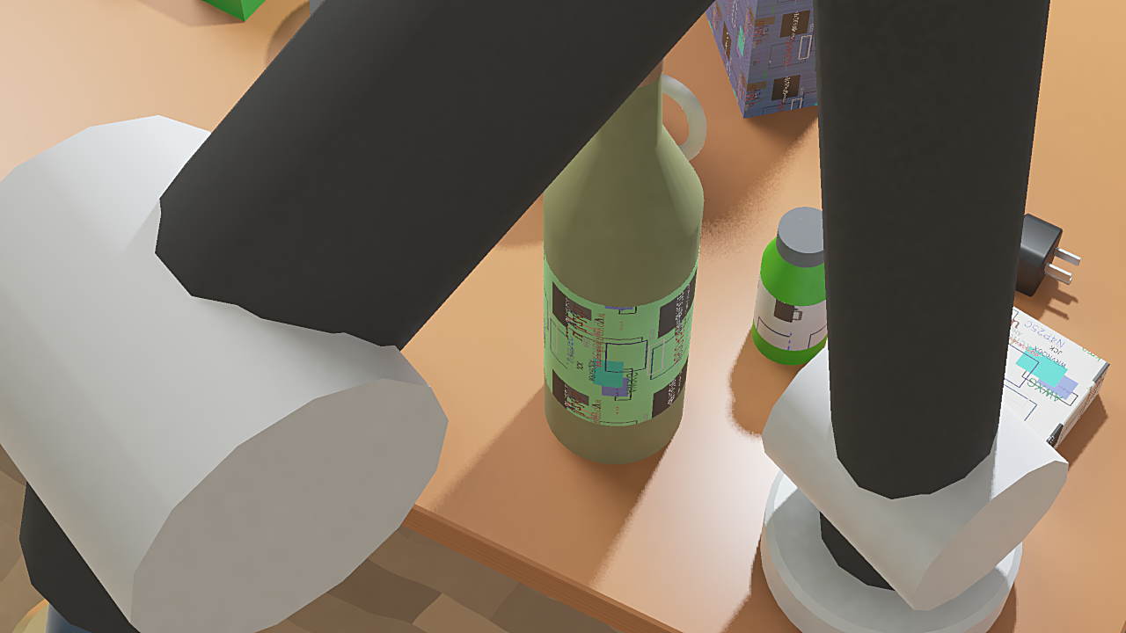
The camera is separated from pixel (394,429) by fifty-six centimetres.
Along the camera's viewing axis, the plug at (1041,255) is one hundred seventeen centimetres out.
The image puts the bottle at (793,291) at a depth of one hundred twelve centimetres.
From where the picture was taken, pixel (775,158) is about one hundred twenty-five centimetres away.
